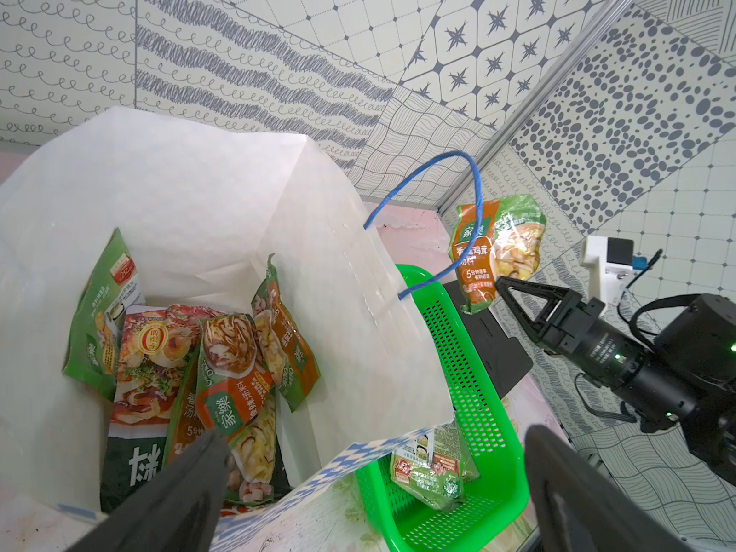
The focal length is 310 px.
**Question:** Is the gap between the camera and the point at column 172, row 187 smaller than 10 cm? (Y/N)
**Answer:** N

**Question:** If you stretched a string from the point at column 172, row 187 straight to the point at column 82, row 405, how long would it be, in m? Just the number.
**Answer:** 0.180

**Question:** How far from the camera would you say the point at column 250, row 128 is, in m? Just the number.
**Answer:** 0.570

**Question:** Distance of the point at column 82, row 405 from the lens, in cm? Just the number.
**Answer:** 25.4

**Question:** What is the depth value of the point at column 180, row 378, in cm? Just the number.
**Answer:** 32.2

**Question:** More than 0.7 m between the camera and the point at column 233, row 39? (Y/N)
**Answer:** N

